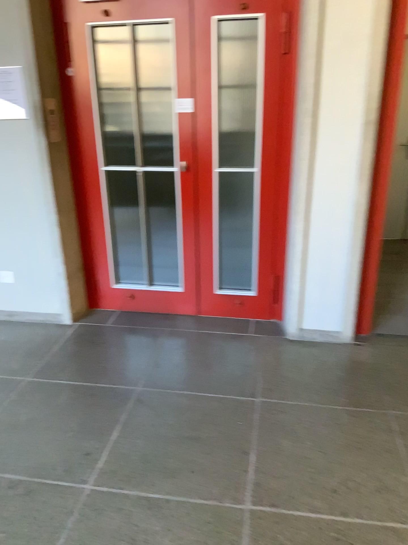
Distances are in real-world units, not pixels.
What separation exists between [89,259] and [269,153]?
151cm

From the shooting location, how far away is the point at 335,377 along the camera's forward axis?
2.60 m

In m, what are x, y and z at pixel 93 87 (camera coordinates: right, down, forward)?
(-0.71, -1.15, 2.92)

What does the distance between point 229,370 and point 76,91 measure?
6.64 feet

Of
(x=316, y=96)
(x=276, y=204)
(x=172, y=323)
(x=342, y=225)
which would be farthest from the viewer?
(x=172, y=323)

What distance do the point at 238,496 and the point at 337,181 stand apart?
5.83 feet

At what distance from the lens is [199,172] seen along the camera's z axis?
2992 mm

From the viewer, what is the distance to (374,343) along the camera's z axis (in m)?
2.97

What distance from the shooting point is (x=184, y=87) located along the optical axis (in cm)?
281

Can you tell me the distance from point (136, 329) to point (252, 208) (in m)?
1.16

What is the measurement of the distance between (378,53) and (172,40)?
1.19 meters

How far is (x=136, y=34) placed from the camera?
108 inches

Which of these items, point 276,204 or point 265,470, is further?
point 276,204

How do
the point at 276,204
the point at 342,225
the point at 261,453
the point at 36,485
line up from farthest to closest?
the point at 276,204 > the point at 342,225 > the point at 261,453 > the point at 36,485

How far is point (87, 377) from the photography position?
2.64 m

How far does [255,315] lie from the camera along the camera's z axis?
3.25m

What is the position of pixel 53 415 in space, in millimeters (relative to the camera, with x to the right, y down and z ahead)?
(-769, 760, 2320)

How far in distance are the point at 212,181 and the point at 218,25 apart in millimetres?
917

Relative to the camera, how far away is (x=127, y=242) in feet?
10.7

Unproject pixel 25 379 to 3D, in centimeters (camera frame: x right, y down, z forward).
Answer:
(-103, 65, 262)

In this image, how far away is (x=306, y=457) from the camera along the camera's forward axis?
203 centimetres

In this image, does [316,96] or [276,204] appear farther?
[276,204]

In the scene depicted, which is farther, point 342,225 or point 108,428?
point 342,225
